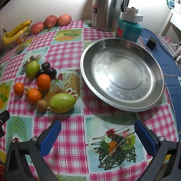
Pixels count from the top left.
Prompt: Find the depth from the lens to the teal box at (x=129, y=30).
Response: ~21.8 centimetres

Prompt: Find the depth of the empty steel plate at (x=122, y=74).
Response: ~21.6 centimetres

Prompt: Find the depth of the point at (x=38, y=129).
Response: ~15.6 centimetres

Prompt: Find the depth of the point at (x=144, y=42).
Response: ~29.8 centimetres

